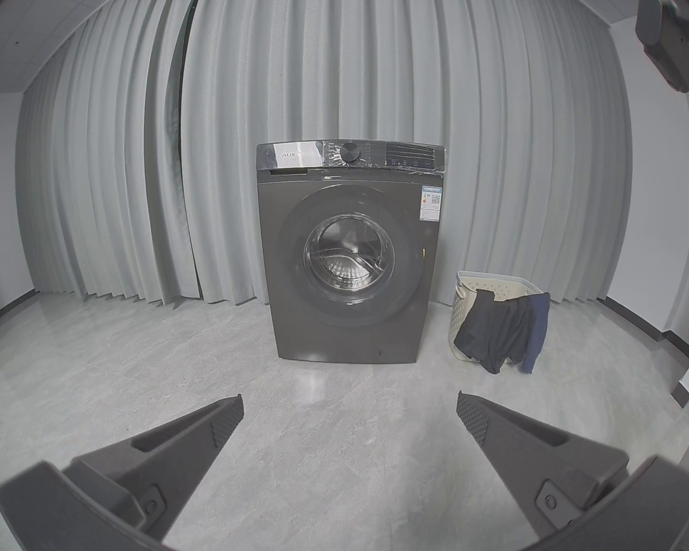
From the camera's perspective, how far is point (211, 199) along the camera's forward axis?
1176mm

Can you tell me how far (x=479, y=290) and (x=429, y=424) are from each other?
0.515 meters

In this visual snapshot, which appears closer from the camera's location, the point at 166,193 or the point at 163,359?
the point at 163,359

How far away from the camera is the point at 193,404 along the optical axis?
64.9 cm

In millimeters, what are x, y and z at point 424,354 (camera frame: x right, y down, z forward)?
(371, 364, 962)

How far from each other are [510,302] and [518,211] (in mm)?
784

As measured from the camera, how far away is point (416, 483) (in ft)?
1.434

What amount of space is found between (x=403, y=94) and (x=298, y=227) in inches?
37.65

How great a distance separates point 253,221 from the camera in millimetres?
1215

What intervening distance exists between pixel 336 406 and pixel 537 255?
170.6cm

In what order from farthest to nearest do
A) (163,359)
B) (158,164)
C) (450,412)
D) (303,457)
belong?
1. (158,164)
2. (163,359)
3. (450,412)
4. (303,457)

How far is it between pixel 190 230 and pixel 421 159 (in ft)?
4.383

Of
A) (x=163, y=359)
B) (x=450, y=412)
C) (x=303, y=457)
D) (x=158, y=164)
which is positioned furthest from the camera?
(x=158, y=164)

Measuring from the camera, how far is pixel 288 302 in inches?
31.67

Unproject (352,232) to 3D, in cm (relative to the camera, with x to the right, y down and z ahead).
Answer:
(2.6, -14.1, 72.1)

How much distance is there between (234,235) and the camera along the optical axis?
1265mm

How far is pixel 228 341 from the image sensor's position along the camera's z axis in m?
1.030

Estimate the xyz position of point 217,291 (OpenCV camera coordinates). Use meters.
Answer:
(-0.865, 0.102, 1.398)

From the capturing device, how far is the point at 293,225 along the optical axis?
28.13 inches

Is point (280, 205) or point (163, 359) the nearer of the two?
point (280, 205)

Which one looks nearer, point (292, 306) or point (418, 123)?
point (292, 306)

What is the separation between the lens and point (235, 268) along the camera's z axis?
4.329 ft

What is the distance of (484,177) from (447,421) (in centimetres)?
129.4
